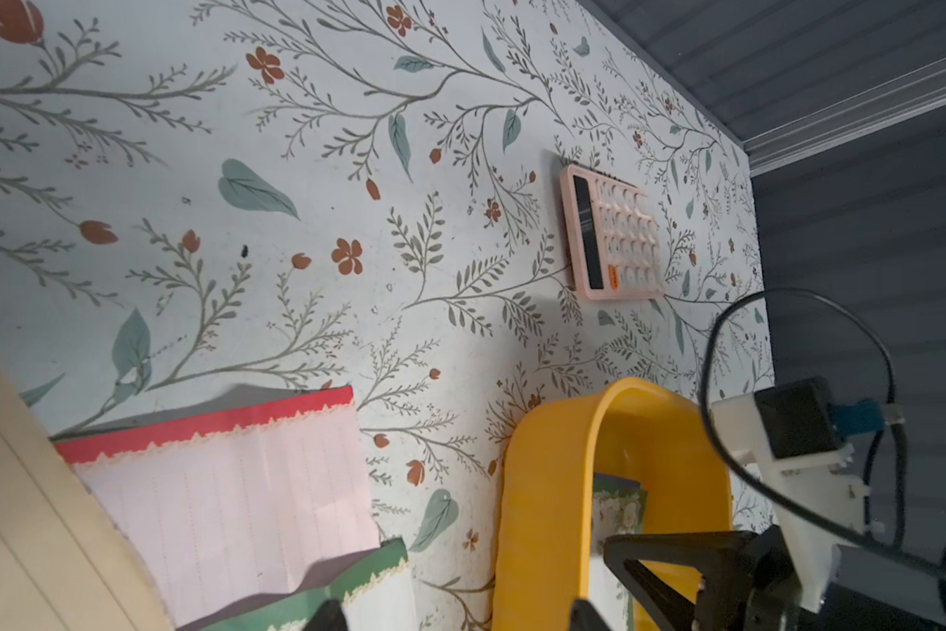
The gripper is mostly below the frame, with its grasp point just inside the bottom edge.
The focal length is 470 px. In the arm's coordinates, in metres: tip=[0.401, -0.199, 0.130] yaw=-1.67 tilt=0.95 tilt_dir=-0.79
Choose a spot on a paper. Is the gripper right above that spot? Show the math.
Paper: at (236, 494)
Going straight down, the gripper lands at: (259, 551)
Gap right in the image ≈ -0.010 m
Gap up in the image ≈ 0.019 m
Image right, in the arm's axes = (cos(yaw), sin(yaw)) = (cos(-1.67), sin(-1.67)) = (-0.099, -0.995)
Image up, in the arm's axes = (-sin(yaw), cos(yaw)) = (0.995, -0.099)
Move = gap right × image right + gap up × image up = -0.010 × (-0.099, -0.995) + 0.019 × (0.995, -0.099) = (0.020, 0.008) m
Target = tip + move = (0.401, -0.199) + (0.020, 0.008) = (0.421, -0.191) m
Distance to move = √(0.020² + 0.008²) = 0.022 m
Lined up (within 0.02 m)? 0.022 ≥ 0.02, so no
